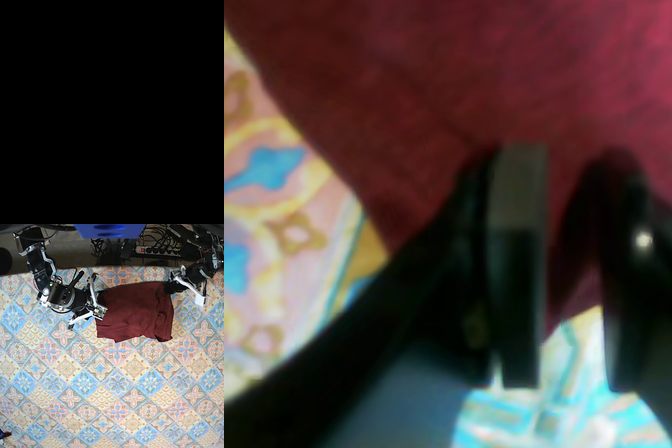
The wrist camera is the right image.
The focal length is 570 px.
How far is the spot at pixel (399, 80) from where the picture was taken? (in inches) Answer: approx. 6.4 inches
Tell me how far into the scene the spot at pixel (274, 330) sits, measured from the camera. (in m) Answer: approx. 0.190 meters
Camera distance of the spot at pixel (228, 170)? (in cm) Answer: approx. 18.9 centimeters
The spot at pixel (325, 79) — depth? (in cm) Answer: approx. 16.9 centimeters
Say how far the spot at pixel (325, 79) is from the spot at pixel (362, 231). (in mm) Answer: approx. 47 millimeters
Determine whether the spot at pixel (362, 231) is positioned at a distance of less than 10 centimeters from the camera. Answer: no
